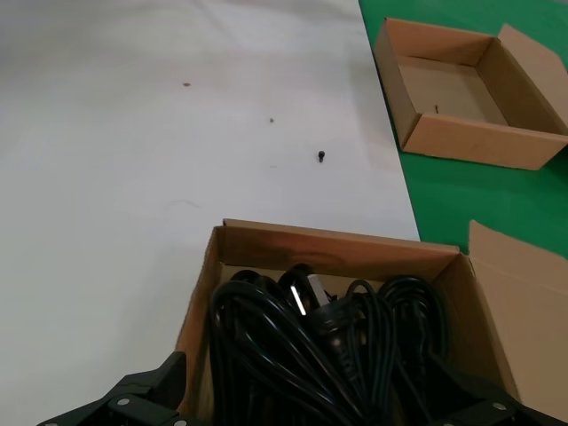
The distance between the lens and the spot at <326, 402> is 17.3 cm.
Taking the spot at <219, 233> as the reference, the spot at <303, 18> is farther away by 34.0 cm.
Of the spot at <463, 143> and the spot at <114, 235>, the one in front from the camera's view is the spot at <114, 235>.
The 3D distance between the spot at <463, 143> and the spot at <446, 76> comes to 20.2 cm.
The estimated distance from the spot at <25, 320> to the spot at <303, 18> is 57.7 cm.
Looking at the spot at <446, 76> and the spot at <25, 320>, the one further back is the spot at <446, 76>.
